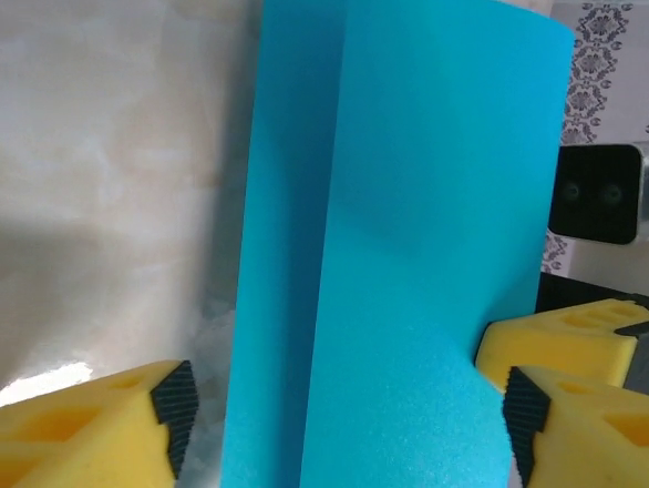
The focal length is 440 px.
Report fingertip-to-teal paper at x=454, y=82 range. Tell me briefly. Answer: About 3.1 in straight-line.
